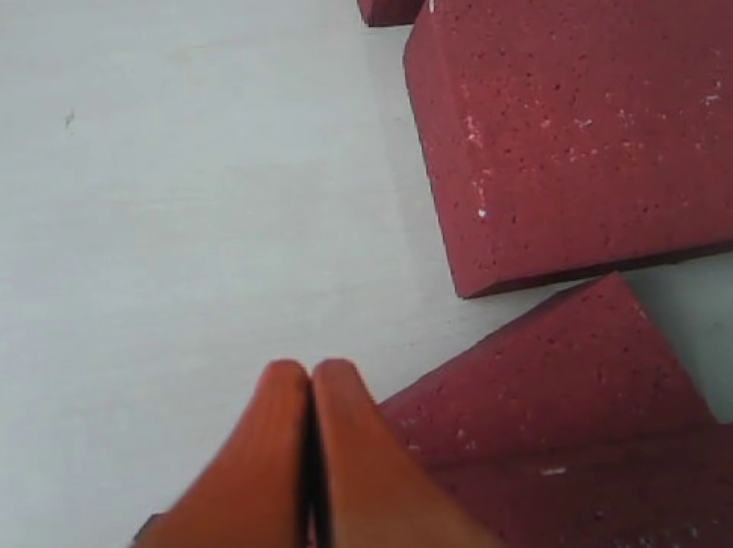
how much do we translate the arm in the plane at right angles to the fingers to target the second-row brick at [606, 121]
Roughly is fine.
113 millimetres right, then 8 millimetres up

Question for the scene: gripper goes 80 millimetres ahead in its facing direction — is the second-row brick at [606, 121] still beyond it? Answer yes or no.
yes

